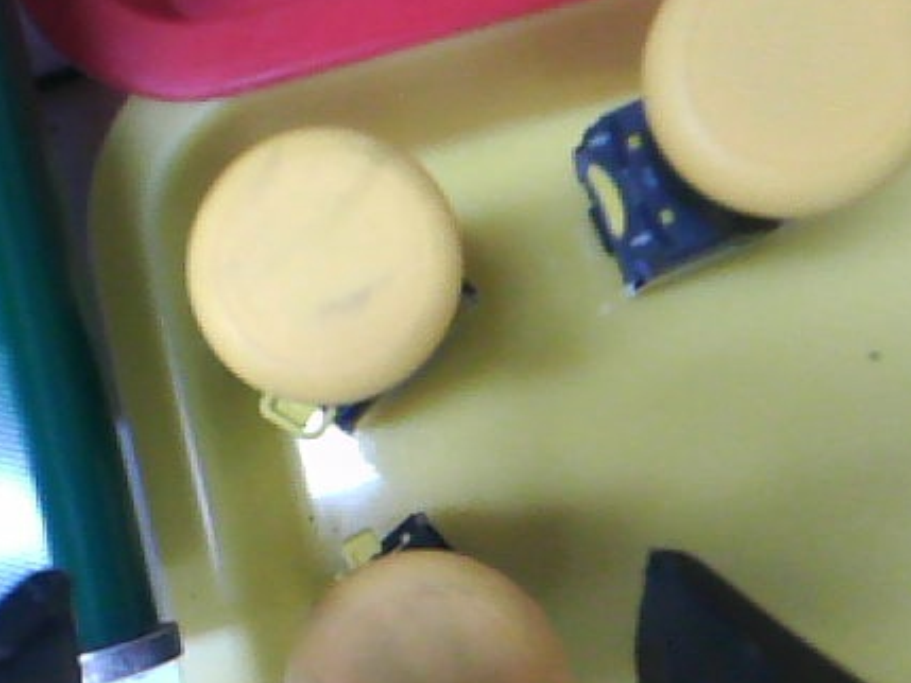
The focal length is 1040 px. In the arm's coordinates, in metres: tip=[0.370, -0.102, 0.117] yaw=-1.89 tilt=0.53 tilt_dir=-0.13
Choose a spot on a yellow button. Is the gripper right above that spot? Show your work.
Yellow button: pixel (795, 47)
Going straight down, the gripper lands at: (398, 623)
Offset right in the picture ≈ 0.056 m
Offset up in the picture ≈ 0.074 m
Picture right, in the arm's axes = (cos(yaw), sin(yaw)) = (cos(-1.89), sin(-1.89)) = (-0.314, -0.949)
Picture up, in the arm's axes = (-sin(yaw), cos(yaw)) = (0.949, -0.314)
Move = offset right × picture right + offset up × picture up = 0.056 × (-0.314, -0.949) + 0.074 × (0.949, -0.314) = (0.053, -0.076) m
New position = tip + move = (0.370, -0.102) + (0.053, -0.076) = (0.423, -0.178) m
Length of the move = √(0.053² + (-0.076)²) = 0.093 m
Lined up (within 0.02 m)? 0.093 ≥ 0.02, so no
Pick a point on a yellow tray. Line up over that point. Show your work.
Yellow tray: pixel (810, 414)
Going straight down, the gripper lands at: (398, 623)
Offset right in the picture ≈ 0.077 m
Offset up in the picture ≈ 0.033 m
Picture right, in the arm's axes = (cos(yaw), sin(yaw)) = (cos(-1.89), sin(-1.89)) = (-0.314, -0.949)
Picture up, in the arm's axes = (-sin(yaw), cos(yaw)) = (0.949, -0.314)
Move = offset right × picture right + offset up × picture up = 0.077 × (-0.314, -0.949) + 0.033 × (0.949, -0.314) = (0.007, -0.083) m
New position = tip + move = (0.370, -0.102) + (0.007, -0.083) = (0.377, -0.185) m
Length of the move = √(0.007² + (-0.083)²) = 0.083 m
Lined up to begin with (within 0.02 m)? 0.083 ≥ 0.02, so no
